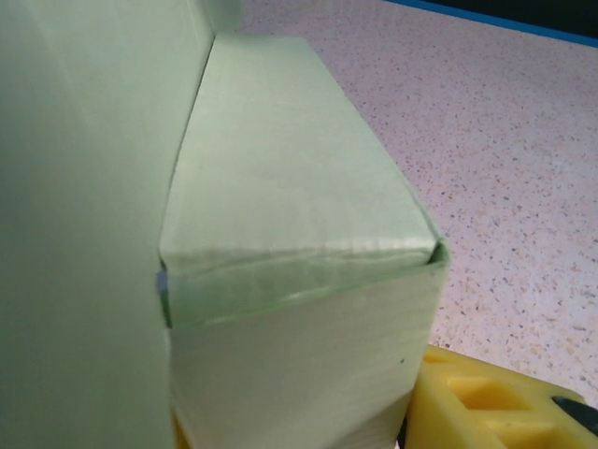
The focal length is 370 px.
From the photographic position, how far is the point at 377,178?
65 millimetres

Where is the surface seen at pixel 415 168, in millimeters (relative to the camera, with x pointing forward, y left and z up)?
(266, -85, 40)

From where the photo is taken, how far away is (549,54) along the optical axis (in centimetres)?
41.8

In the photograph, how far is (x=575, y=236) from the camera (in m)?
0.230

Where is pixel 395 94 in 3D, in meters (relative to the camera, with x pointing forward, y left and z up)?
(0.335, -0.089, 0.119)

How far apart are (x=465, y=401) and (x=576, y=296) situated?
17.8 centimetres

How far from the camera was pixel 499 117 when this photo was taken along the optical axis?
0.320 m

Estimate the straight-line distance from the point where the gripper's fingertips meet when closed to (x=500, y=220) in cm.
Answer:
19.6

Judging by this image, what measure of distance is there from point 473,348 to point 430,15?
46.6 centimetres

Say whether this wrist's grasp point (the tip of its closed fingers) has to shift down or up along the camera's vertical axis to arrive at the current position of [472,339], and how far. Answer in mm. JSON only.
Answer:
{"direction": "down", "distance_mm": 23}

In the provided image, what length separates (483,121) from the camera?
1.029 ft

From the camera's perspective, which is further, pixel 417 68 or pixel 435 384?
pixel 417 68

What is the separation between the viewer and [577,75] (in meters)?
0.386

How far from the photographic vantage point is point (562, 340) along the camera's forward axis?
182mm

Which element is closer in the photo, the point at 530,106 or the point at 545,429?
the point at 545,429

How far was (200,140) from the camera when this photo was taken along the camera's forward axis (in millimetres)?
75

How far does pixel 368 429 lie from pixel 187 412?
0.035 meters

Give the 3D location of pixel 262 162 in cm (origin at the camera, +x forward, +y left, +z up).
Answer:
(6.9, 0.7, 1.2)

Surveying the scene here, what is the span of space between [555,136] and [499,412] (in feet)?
1.073

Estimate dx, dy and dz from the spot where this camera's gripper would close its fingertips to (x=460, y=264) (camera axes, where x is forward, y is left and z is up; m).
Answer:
(0.117, -0.092, 0.011)

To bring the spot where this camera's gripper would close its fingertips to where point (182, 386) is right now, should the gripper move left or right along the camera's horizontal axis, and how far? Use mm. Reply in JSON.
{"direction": "left", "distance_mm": 19}

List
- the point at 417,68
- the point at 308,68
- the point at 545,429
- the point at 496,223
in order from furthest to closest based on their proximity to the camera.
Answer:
the point at 417,68 > the point at 496,223 > the point at 308,68 > the point at 545,429

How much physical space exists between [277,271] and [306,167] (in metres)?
0.024

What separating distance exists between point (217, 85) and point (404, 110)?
25.4 centimetres

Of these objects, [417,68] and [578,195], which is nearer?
[578,195]

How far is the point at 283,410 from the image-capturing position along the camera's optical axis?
0.062 m

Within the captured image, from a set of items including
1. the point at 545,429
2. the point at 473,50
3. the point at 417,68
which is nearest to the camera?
the point at 545,429
